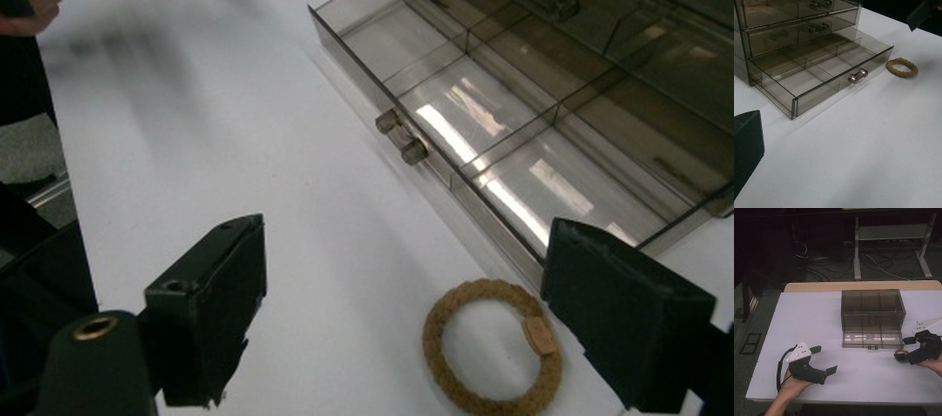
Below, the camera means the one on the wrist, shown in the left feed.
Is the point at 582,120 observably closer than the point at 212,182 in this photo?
Yes

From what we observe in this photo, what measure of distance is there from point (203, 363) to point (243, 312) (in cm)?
1.6

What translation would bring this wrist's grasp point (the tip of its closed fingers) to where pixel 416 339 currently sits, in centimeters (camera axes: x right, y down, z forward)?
(1.3, 5.1, 5.3)

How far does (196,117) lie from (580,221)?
24.3 cm

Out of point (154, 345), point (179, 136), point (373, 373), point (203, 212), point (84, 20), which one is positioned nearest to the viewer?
point (154, 345)

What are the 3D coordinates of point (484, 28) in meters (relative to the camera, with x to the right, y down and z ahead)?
(0.075, -0.114, 0.238)

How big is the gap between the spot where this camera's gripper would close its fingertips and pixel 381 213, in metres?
0.084

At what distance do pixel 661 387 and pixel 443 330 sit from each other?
103 mm

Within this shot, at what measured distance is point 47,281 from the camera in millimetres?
320

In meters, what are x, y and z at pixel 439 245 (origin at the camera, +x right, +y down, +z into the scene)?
(0.035, 0.018, 0.182)

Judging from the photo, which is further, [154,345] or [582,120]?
[582,120]

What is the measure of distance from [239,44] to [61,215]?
121.9cm

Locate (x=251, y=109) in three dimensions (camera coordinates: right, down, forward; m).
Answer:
(-0.076, -0.065, 0.251)

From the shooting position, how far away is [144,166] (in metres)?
0.247

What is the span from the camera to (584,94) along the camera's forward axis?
20.2cm

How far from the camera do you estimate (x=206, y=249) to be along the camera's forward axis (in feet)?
0.248

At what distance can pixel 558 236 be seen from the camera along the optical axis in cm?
8.8

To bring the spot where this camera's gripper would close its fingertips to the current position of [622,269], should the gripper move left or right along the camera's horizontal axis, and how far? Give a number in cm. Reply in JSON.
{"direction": "right", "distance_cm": 3.9}

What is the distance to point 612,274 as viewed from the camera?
7.2 cm

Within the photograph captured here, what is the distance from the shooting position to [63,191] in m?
1.203

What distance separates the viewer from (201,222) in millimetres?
216

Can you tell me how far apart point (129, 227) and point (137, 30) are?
0.656 feet

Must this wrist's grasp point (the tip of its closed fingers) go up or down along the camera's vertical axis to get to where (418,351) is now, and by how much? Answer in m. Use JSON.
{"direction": "down", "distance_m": 0.055}

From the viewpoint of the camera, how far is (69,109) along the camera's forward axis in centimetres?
29.0

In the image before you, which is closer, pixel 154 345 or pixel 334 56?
pixel 154 345

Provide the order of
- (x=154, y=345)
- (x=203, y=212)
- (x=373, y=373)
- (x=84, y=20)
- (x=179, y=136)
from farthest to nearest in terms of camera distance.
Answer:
(x=84, y=20), (x=179, y=136), (x=203, y=212), (x=373, y=373), (x=154, y=345)

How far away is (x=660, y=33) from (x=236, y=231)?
169mm
